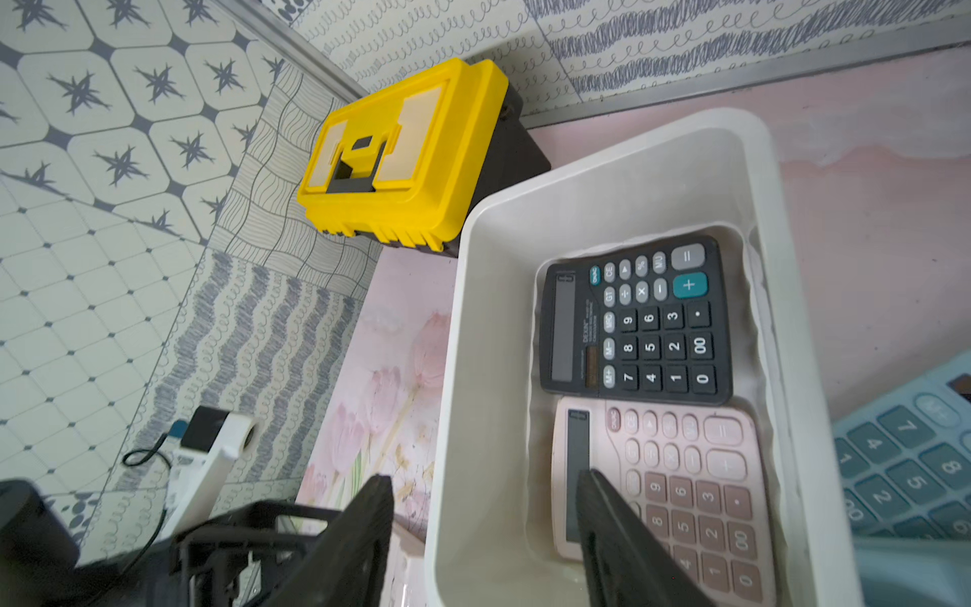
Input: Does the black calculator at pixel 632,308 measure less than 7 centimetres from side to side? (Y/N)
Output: N
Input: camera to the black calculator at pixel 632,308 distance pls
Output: 28 centimetres
